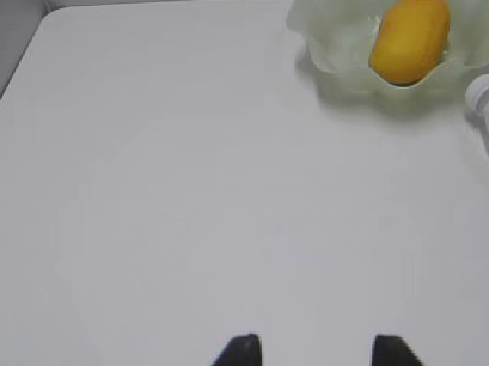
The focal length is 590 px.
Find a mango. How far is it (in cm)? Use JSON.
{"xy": [405, 53], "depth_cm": 53.2}
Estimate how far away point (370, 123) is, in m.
0.531
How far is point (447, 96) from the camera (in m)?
0.550
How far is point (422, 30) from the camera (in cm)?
54.1
